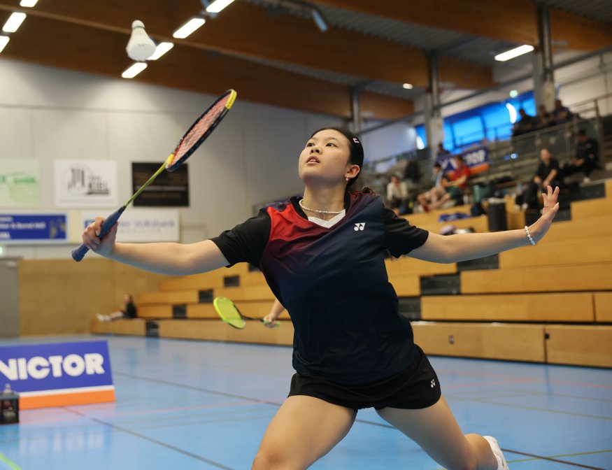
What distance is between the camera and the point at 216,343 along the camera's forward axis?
1530 cm

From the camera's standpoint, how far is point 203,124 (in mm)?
2842

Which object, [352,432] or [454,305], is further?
[454,305]

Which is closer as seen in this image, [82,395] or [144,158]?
[82,395]

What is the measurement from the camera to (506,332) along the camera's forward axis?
29.8 feet

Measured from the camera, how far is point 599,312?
27.0ft

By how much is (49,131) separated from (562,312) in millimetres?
16272

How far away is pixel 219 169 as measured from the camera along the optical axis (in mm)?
23188

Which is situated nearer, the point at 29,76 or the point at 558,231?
the point at 558,231

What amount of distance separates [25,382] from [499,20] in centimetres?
1424

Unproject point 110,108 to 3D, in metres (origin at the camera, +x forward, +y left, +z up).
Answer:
(21.73, 5.71, 3.70)

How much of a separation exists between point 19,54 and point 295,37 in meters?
7.47

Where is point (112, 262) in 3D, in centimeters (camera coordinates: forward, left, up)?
(2236, 583, -83)

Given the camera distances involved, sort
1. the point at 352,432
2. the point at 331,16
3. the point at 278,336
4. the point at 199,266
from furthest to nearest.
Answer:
the point at 331,16 > the point at 278,336 > the point at 352,432 > the point at 199,266

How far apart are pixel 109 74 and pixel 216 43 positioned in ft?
15.4

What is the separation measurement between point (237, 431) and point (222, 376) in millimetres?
3718

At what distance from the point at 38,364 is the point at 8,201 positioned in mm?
14594

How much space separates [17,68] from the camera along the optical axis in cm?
2048

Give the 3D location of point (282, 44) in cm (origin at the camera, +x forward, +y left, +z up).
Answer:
(1847, 57, 474)

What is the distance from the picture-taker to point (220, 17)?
57.0 feet

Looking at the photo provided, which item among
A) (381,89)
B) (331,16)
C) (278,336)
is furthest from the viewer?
(381,89)

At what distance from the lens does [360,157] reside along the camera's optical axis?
2848 millimetres

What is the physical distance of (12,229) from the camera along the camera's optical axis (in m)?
20.0
